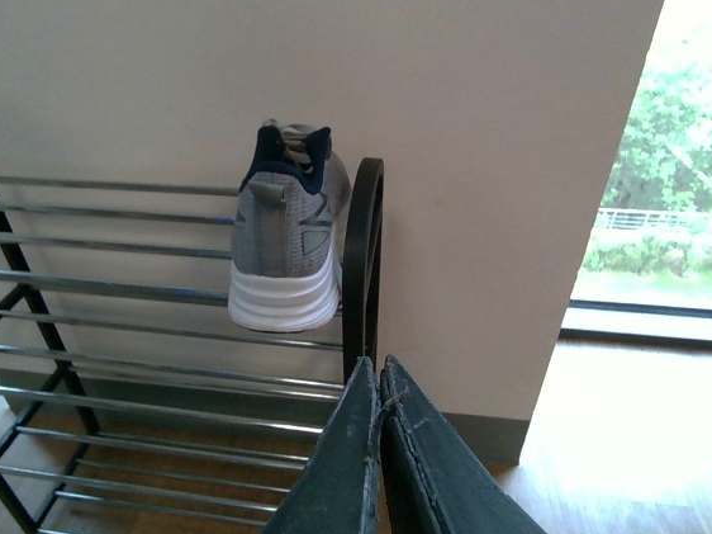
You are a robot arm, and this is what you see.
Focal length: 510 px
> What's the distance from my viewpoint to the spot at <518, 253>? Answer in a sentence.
Judging by eye, the spot at <518, 253> is 59.9 centimetres from the camera.
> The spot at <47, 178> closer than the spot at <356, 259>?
no
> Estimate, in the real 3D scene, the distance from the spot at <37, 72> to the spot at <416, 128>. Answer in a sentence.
distance from the spot at <37, 72> to the spot at <416, 128> is roughly 40.1 centimetres
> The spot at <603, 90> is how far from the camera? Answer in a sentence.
Looking through the camera, the spot at <603, 90> is about 48.4 centimetres away.
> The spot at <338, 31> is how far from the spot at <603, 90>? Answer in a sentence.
The distance of the spot at <603, 90> from the spot at <338, 31> is about 25.8 centimetres.
